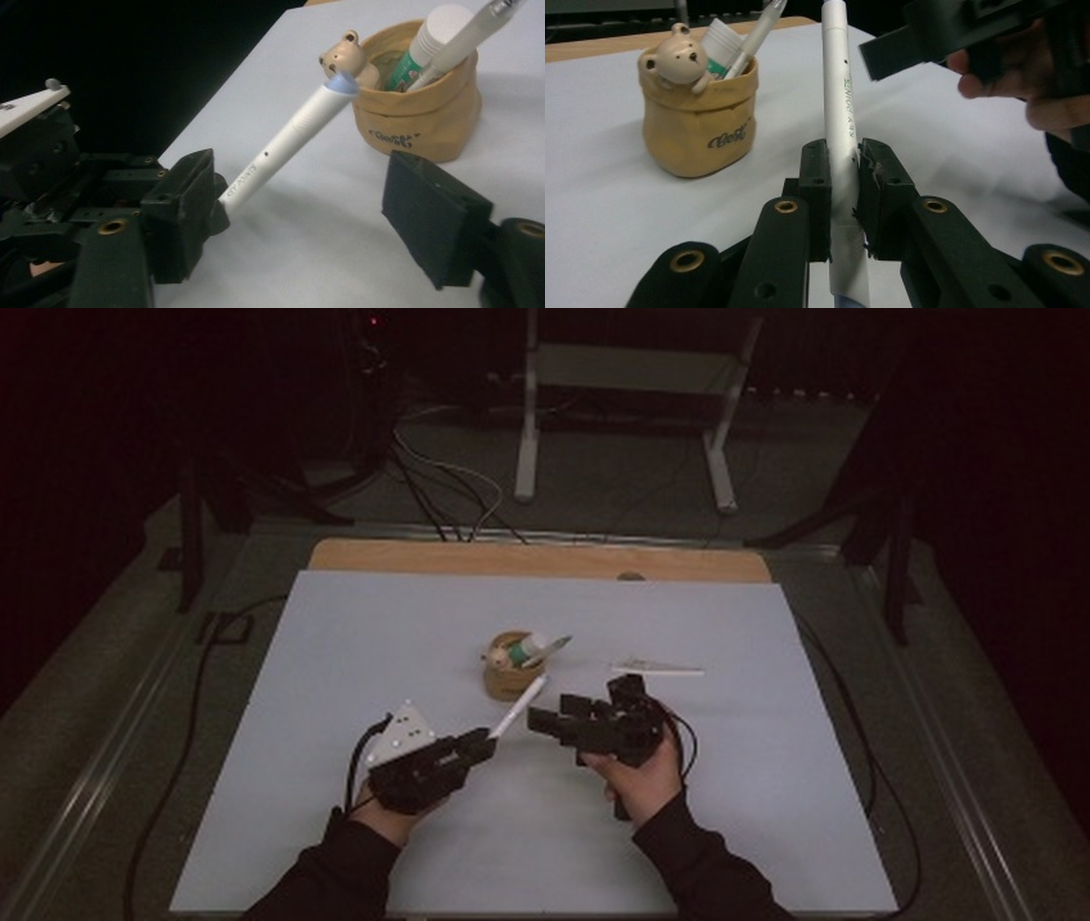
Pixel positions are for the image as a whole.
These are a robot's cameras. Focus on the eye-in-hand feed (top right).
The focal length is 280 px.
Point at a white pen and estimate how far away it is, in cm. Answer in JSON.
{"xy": [840, 109], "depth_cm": 9.7}
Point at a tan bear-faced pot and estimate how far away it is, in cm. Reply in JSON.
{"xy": [700, 121], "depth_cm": 18.0}
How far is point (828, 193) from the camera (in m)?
0.074
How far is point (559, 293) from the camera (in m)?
0.140
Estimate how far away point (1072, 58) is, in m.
0.139
